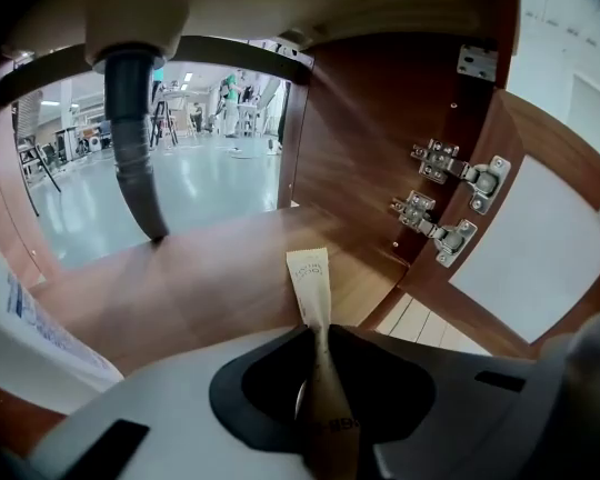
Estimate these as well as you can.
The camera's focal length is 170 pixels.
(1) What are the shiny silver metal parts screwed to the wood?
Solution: cabinet door hinges
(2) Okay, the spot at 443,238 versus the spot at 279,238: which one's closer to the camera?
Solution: spot at 443,238
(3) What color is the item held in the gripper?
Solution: tan
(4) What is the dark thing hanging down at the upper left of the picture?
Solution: a ribbed black pipe or hose
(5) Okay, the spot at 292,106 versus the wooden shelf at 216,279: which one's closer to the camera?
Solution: wooden shelf at 216,279
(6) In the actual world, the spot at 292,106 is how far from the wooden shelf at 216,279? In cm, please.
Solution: 38.2
